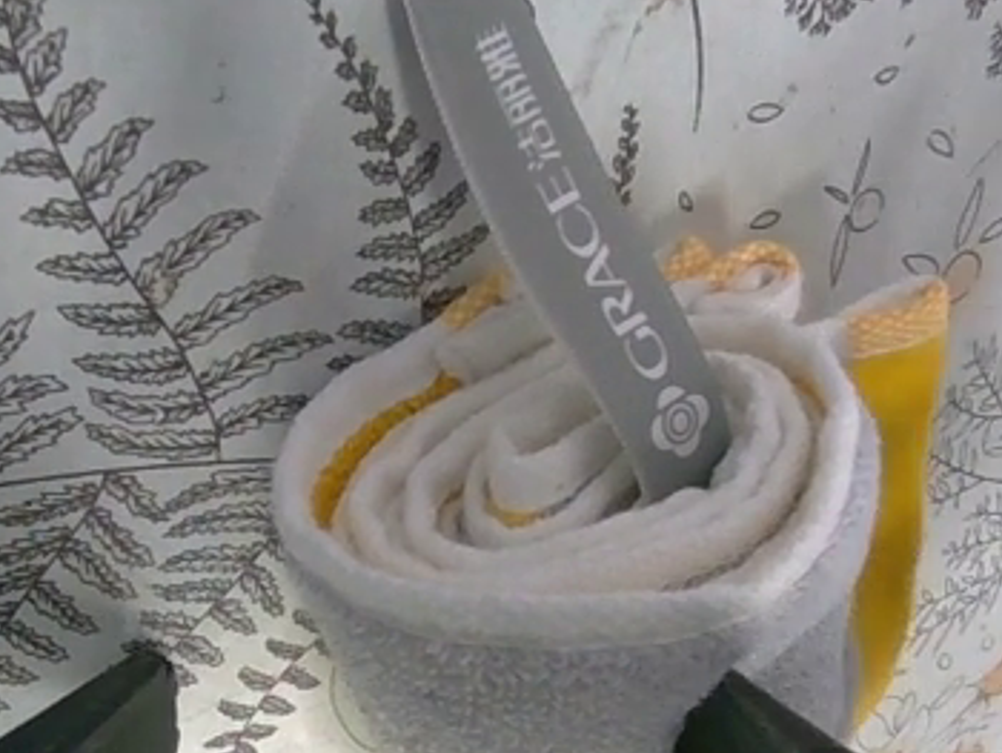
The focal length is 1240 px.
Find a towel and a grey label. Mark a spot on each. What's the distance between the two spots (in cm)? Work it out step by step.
Towel: pixel (539, 608), depth ≈ 12.1 cm
Grey label: pixel (574, 244), depth ≈ 12.6 cm
Offset in the image plane ≈ 3.7 cm
Depth offset = 12.6 - 12.1 = 0.5 cm
Straight-line distance = sqrt(offset in the image plane^2 + depth offset^2) = sqrt(3.7^2 + 0.5^2) = 3.7 cm
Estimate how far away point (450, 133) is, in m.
0.123
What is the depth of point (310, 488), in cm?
13.4
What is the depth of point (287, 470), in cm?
13.4
